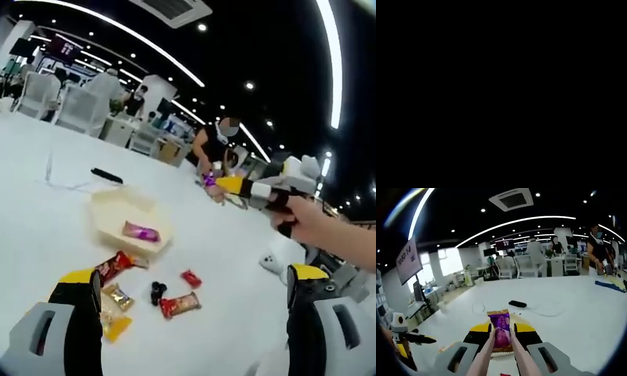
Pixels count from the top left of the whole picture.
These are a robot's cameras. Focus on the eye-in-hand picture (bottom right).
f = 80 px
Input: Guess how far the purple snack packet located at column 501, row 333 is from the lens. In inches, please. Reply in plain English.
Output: Measured from the camera, the purple snack packet located at column 501, row 333 is 3.5 in away.
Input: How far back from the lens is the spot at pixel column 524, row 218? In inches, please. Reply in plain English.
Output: Measured from the camera, the spot at pixel column 524, row 218 is 97.6 in away.
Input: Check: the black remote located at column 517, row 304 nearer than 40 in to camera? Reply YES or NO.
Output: YES.
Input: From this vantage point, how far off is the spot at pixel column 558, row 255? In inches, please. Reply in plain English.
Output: The estimated depth of the spot at pixel column 558, row 255 from the camera is 106.8 in.
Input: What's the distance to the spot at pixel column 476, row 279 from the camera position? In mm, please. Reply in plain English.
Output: The distance from the camera to the spot at pixel column 476, row 279 is 3710 mm.
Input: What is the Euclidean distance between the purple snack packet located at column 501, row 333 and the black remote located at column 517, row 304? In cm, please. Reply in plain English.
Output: The straight-line distance between the purple snack packet located at column 501, row 333 and the black remote located at column 517, row 304 is 38.6 cm.
